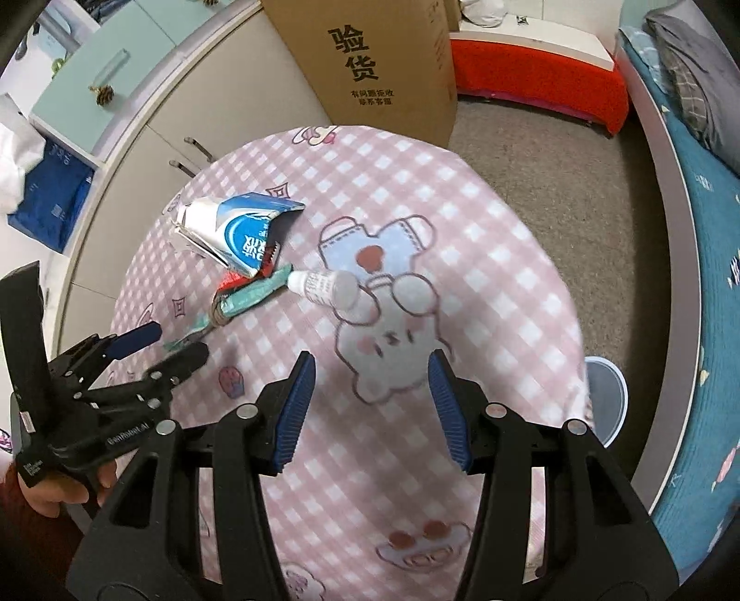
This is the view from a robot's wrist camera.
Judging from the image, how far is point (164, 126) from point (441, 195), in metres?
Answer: 0.657 metres
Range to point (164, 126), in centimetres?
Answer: 44.9 centimetres
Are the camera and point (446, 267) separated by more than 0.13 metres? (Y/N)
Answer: Y
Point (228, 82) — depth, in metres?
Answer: 0.555 metres
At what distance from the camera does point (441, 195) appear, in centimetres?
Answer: 19.8 centimetres
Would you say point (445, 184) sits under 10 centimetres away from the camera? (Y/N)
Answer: N
